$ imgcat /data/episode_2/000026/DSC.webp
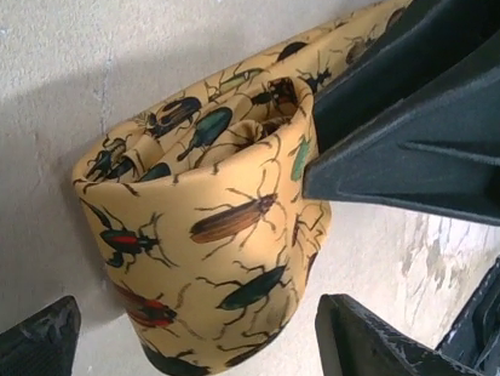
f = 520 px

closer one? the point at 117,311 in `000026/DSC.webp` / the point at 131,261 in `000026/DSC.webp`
point at 131,261 in `000026/DSC.webp`

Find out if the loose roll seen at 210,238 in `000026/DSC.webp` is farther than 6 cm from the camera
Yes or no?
Yes.

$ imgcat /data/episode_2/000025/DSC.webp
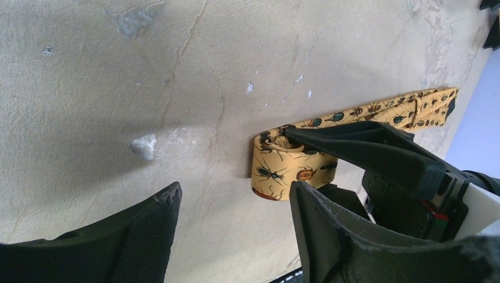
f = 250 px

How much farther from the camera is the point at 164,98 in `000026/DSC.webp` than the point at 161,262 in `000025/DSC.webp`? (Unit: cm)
6.2

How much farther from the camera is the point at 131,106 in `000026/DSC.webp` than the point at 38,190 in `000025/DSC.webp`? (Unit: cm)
4.0

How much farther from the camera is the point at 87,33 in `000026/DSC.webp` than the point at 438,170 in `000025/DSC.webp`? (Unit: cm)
2.3

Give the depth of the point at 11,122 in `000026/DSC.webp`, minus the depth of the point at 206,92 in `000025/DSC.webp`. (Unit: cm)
-2.9

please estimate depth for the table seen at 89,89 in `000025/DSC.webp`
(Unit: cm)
12.7

